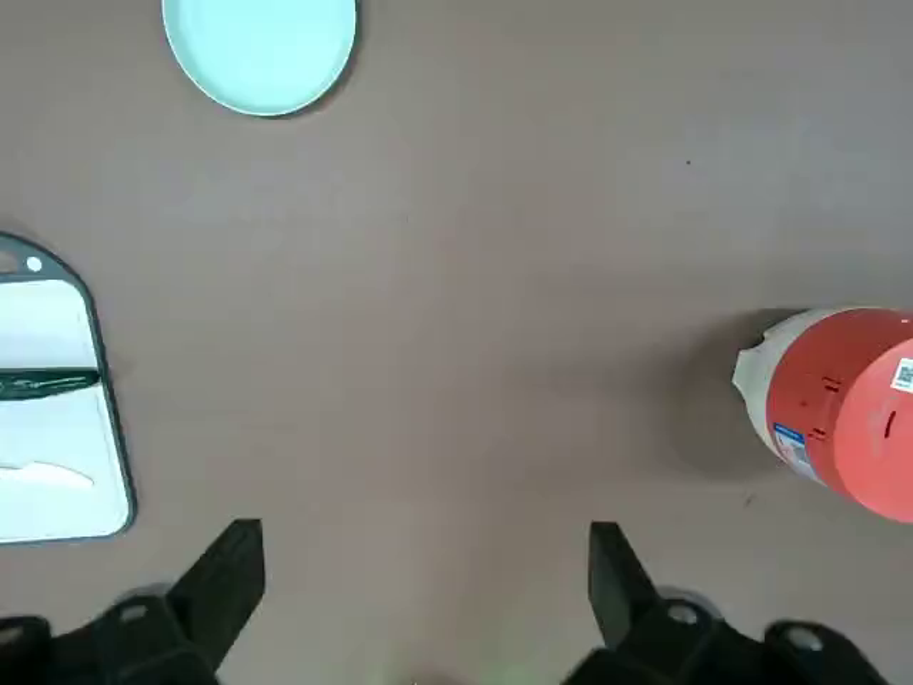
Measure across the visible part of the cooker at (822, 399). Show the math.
True span ≈ 17.0 cm
Edges: (822, 310), (822, 484)
Apparent span = 484 − 310 = 174 px
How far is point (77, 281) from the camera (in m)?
0.600
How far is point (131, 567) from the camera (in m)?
0.675
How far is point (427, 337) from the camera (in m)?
0.617
